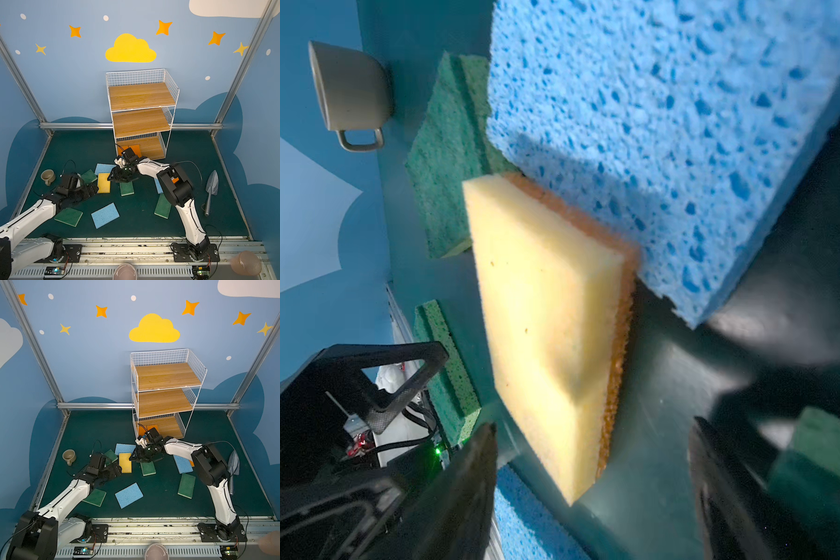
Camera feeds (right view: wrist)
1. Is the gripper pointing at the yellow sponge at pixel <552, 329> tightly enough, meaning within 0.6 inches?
No.
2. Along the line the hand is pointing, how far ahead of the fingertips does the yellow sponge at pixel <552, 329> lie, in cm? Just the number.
1.5
